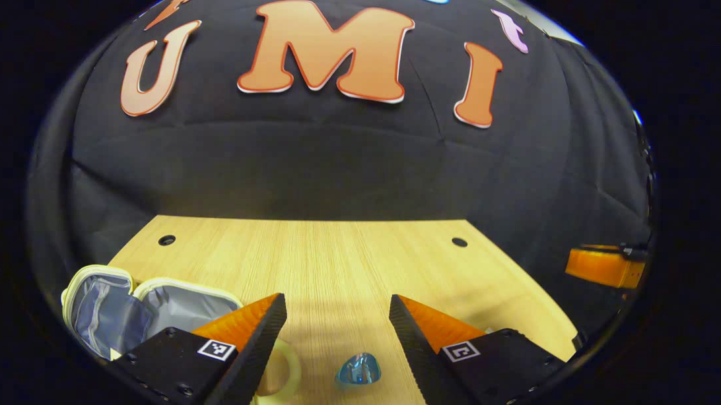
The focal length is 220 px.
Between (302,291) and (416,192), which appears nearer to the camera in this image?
(302,291)

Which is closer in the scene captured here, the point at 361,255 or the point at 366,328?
the point at 366,328

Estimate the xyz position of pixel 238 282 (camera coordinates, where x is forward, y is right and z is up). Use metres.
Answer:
(0.355, -0.250, -0.190)

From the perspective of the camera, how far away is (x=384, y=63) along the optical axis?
0.384 meters

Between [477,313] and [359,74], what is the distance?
0.636 m

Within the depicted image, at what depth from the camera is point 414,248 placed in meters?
0.548

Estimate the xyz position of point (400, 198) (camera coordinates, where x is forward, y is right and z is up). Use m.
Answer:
(0.612, 0.118, 0.015)

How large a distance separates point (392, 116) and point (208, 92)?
447 millimetres

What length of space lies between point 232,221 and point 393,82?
24.20 inches

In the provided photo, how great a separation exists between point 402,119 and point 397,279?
1.399ft

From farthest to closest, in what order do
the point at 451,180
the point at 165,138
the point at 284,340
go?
the point at 451,180 → the point at 165,138 → the point at 284,340

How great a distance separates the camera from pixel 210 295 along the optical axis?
24.6cm

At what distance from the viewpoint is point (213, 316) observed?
0.249 meters

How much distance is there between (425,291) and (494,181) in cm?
50.5

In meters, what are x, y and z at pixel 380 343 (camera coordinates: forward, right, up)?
(0.263, 0.039, -0.252)

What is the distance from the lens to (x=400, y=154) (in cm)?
53.7

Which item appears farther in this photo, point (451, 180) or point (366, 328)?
point (451, 180)

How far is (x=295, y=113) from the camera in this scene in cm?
42.2

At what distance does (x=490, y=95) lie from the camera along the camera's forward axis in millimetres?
467

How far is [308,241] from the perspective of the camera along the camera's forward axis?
522mm

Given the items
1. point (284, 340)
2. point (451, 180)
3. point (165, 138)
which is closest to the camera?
point (284, 340)

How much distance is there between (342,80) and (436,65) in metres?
0.250

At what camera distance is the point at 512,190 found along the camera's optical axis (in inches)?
26.11
